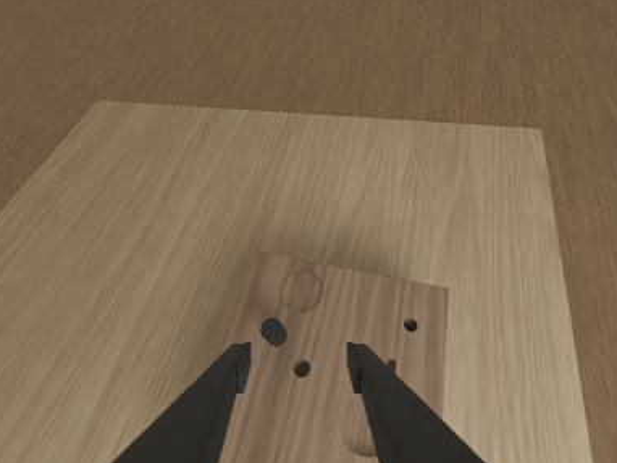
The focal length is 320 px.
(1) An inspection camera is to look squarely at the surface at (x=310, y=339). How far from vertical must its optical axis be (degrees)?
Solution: 0°
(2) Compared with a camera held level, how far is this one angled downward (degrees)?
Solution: 58°
